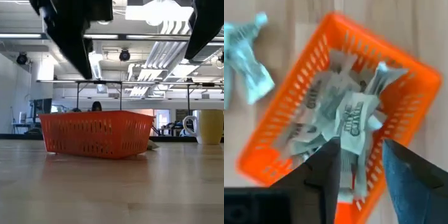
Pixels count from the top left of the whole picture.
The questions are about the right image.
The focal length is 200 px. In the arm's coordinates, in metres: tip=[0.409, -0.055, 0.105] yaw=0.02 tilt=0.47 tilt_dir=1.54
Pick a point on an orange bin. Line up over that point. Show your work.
Orange bin: at (417, 76)
Where the gripper would land: (357, 145)
Error right in the image ≈ 0.056 m
Error up in the image ≈ 0.062 m
Image right, in the arm's axes = (cos(yaw), sin(yaw)) = (cos(0.02), sin(0.02)) = (1.000, 0.020)
Image up, in the arm's axes = (-sin(yaw), cos(yaw)) = (-0.020, 1.000)
Move = error right × image right + error up × image up = 0.056 × (1.000, 0.020) + 0.062 × (-0.020, 1.000) = (0.055, 0.063) m
New position = tip + move = (0.409, -0.055) + (0.055, 0.063) = (0.464, 0.008) m
Distance to move = √(0.055² + 0.063²) = 0.084 m
Lined up before the move (within 0.02 m)? 0.084 ≥ 0.02, so no
